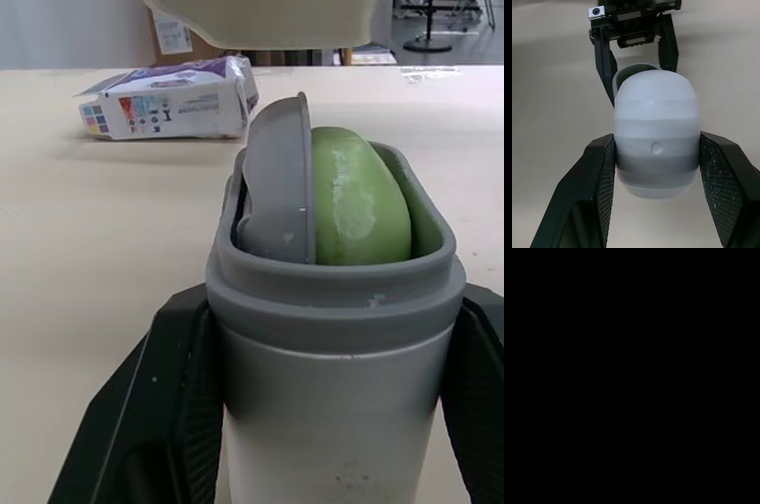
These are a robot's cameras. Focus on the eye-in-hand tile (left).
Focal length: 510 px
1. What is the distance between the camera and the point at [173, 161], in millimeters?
343 millimeters.
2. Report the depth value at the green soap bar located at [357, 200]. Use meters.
0.080 meters.
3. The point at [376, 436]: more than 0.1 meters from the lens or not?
Nope.
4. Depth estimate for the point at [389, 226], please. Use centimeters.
8.0 centimeters.
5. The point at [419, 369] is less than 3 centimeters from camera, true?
Nope.
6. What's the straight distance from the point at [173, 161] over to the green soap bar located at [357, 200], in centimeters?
27.7 centimeters.
